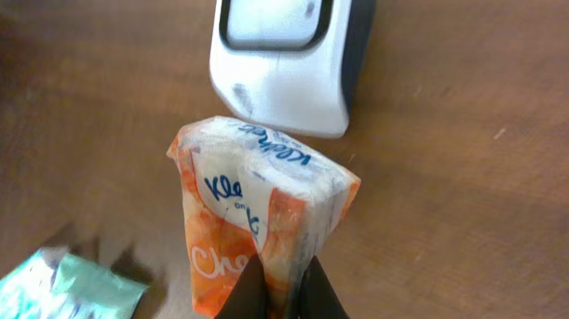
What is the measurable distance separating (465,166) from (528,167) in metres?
0.029

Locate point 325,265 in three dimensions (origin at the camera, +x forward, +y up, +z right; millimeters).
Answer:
(189, -66, 25)

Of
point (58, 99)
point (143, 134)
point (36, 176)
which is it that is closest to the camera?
point (143, 134)

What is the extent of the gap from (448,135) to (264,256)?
0.149 m

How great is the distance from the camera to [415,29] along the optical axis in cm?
21.1

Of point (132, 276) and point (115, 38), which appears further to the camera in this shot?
point (115, 38)

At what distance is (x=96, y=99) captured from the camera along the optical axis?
347 millimetres

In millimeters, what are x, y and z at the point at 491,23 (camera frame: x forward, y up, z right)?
(191, 85, 130)

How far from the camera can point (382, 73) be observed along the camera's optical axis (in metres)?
0.211

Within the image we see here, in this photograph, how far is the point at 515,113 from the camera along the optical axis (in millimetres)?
171

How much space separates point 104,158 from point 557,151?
0.361 m

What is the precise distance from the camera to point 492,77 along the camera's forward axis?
18.2cm

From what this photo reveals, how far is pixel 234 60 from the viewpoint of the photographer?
0.188 meters

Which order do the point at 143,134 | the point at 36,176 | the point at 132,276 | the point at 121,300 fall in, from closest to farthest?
the point at 121,300
the point at 132,276
the point at 143,134
the point at 36,176

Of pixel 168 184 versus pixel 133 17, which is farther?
pixel 133 17

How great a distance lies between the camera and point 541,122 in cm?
16.5

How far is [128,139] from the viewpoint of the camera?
0.989 feet

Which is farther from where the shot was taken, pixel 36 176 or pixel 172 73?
pixel 36 176

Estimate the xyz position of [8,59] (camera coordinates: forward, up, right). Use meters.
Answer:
(0.485, 0.164, -0.455)

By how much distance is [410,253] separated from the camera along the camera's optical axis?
17.2 cm

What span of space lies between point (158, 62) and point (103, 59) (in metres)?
0.102

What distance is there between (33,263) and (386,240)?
293 mm

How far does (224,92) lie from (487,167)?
169mm
